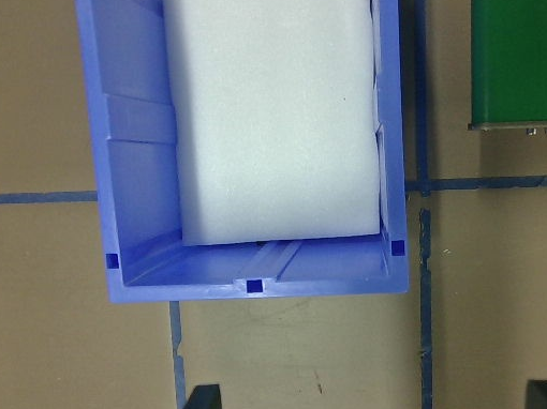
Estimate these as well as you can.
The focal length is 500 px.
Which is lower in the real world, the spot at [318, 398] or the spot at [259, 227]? spot at [318, 398]
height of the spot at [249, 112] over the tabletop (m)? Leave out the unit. 0.034
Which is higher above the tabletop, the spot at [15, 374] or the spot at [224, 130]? spot at [224, 130]
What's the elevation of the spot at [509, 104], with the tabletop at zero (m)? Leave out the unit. 0.070
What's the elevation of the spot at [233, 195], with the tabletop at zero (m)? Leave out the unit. 0.036
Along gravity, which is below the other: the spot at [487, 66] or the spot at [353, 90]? spot at [353, 90]
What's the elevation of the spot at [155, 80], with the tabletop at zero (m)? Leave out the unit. 0.059
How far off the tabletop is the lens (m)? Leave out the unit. 0.450
